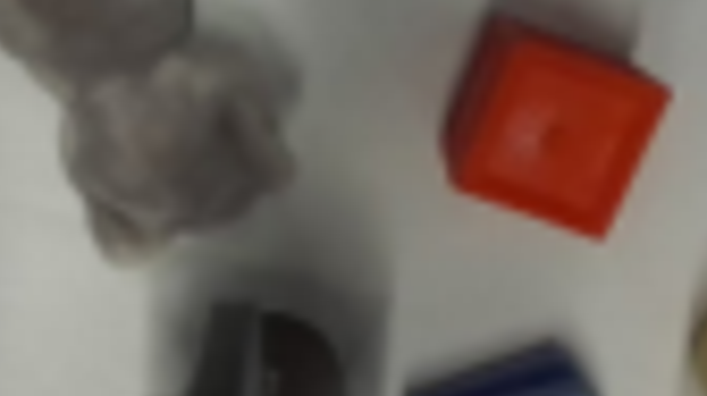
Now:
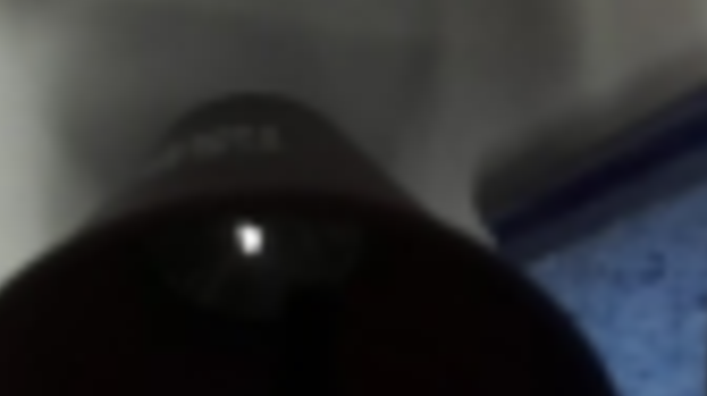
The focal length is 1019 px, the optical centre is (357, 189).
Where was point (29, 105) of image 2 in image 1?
[148, 305]
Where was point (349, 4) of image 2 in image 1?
[339, 272]
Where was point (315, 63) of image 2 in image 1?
[316, 302]
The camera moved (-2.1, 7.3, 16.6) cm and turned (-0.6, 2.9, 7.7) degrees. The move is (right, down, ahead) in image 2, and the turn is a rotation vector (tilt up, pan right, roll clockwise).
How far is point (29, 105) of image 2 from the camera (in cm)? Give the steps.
In image 1: (148, 305)
Lens distortion: small
Without the rotation = (148, 305) rotated by (0.6, -2.9, -7.7) degrees = (111, 326)
Shift in y = 326 - 105 = 221 px
Pixels from centre = 326 - 189 = 137 px
Depth = (focal length · move down - pixels from centre · move ahead) / shift = (1019 · 7.3 - 137 · 16.6) / 221 = (7438.7 - 2274.2) / 221 = 5164.5 / 221 = 23.4 cm
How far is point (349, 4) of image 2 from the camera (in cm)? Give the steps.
In image 1: (339, 272)
Lens distortion: small
Without the rotation = (339, 272) rotated by (0.6, -2.9, -7.7) degrees = (298, 267)
Shift in y = 267 - 4 = 263 px
Pixels from centre = 267 - 189 = 78 px
Depth = (focal length · move down - pixels from centre · move ahead) / shift = (1019 · 7.3 - 78 · 16.6) / 263 = (7438.7 - 1294.8) / 263 = 6143.9 / 263 = 23.4 cm
